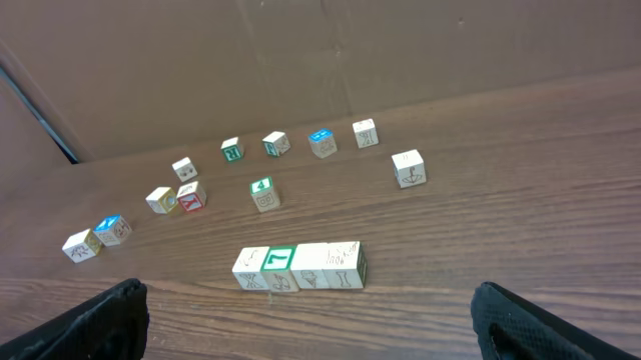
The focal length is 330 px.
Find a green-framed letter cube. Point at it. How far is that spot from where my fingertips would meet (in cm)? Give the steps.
Where the fingertips would meet: at (316, 297), depth: about 9.5 cm
Green-framed letter cube: at (276, 274), depth: about 28.7 cm
Forward = object depth - fingertip depth = 28.7 - 9.5 = 19.2 cm
Right of the fingertips: about -3.6 cm
Down from the fingertips: about 5.0 cm
Straight-line distance = sqrt(forward^2 + right^2 + down^2) = sqrt(19.2^2 + (-3.6)^2 + 5.0^2) = 20.2 cm
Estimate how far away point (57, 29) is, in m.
0.683
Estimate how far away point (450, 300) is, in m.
0.246
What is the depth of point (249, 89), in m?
0.628
